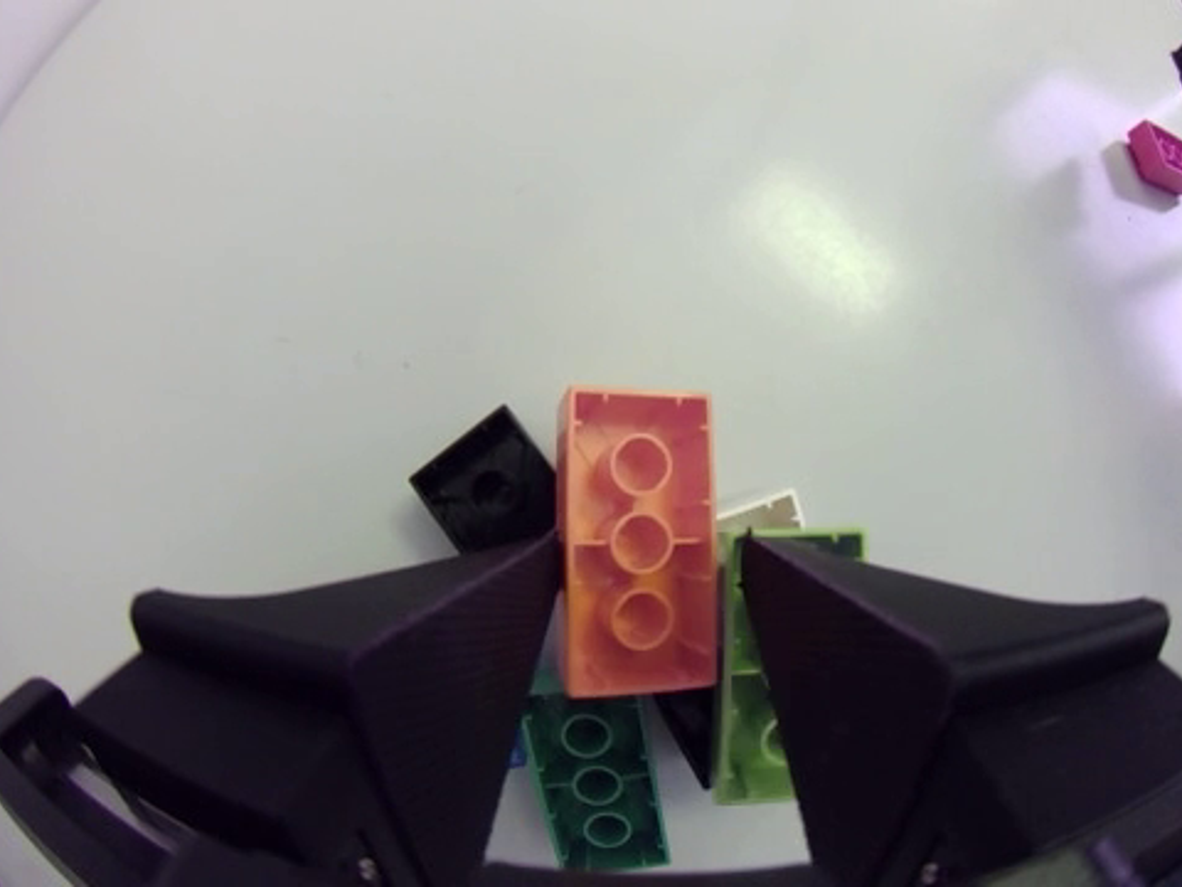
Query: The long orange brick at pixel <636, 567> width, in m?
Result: I'd put it at 0.037 m.
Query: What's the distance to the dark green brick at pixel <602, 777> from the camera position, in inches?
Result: Roughly 4.9 in from the viewpoint.
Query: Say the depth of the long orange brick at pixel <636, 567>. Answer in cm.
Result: 12.7 cm or so.
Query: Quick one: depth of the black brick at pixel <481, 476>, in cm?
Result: About 13.2 cm from the camera.
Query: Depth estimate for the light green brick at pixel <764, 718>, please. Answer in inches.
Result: It's roughly 4.4 in from the lens.
